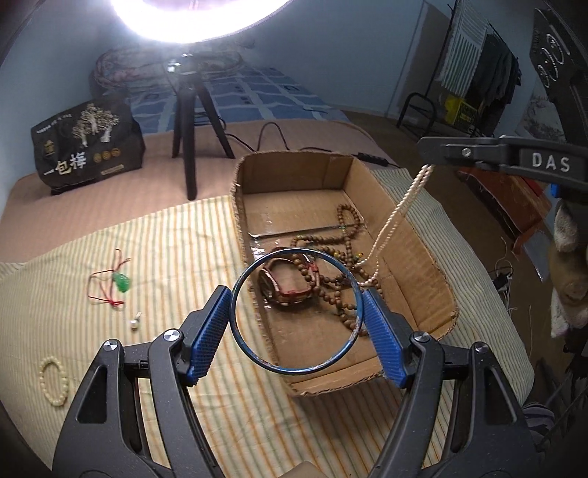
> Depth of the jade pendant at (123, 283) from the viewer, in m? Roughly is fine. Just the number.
0.19
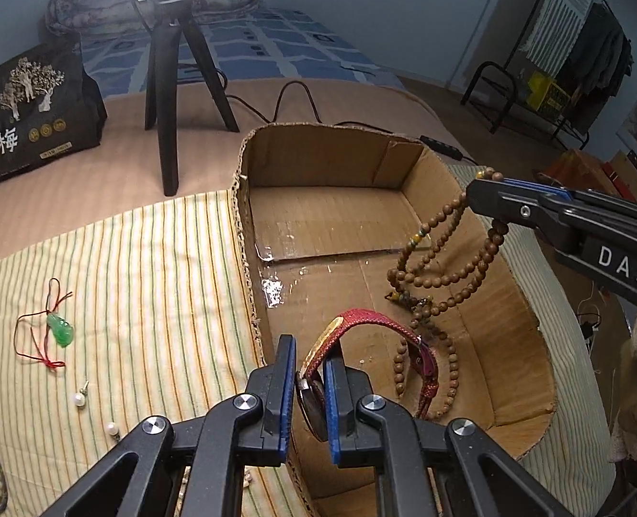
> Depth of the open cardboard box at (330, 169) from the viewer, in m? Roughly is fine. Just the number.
0.25
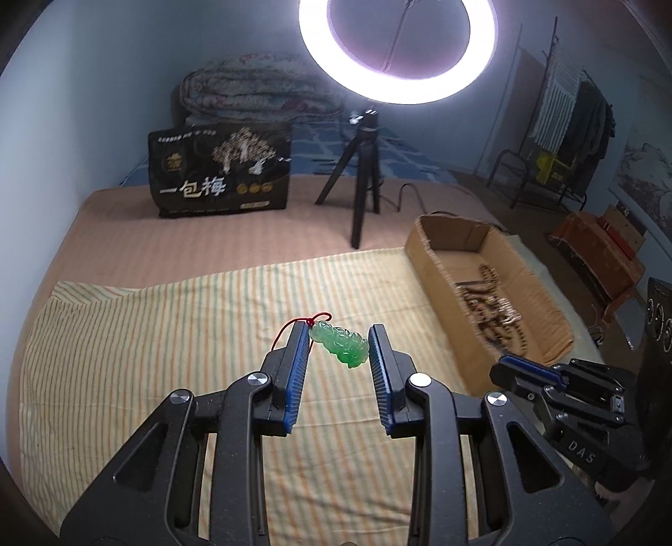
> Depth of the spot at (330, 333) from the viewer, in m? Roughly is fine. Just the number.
0.11
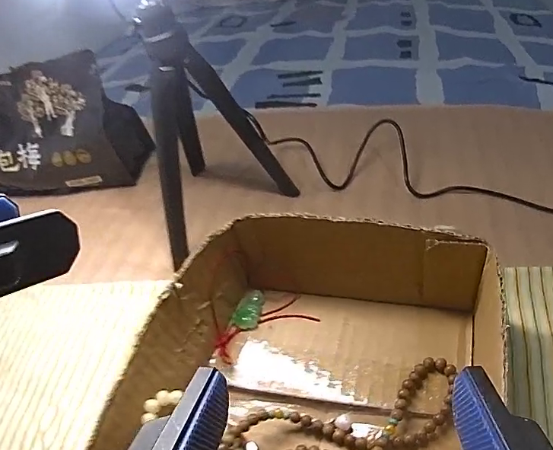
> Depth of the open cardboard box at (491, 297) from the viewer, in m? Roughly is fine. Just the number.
0.22
